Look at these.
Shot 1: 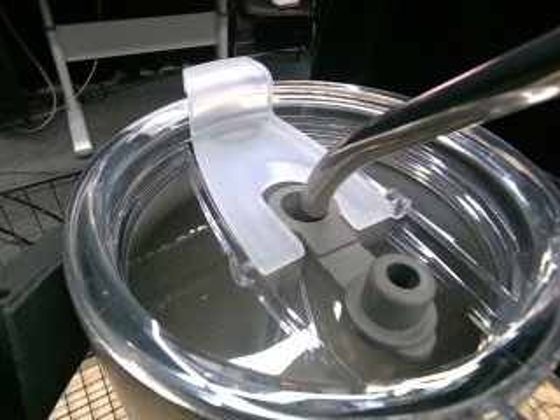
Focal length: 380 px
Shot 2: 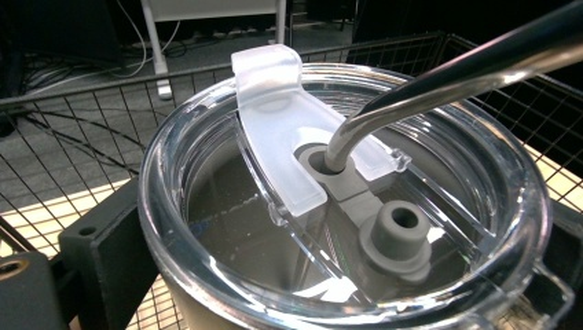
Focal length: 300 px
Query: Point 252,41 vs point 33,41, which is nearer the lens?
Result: Point 33,41
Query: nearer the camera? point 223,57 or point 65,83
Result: Point 65,83
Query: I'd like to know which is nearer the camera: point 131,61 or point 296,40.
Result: Point 131,61
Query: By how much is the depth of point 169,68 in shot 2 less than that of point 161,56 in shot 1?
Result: 0.33 metres
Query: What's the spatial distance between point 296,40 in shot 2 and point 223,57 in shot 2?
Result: 0.57 metres
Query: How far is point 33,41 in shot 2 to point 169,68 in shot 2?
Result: 0.70 metres
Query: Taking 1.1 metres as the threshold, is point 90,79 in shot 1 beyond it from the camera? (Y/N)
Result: Y
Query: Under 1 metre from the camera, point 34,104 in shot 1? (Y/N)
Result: N
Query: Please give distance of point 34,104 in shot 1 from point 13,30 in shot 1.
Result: 0.37 metres
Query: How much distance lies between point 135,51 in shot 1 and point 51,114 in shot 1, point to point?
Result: 0.52 metres
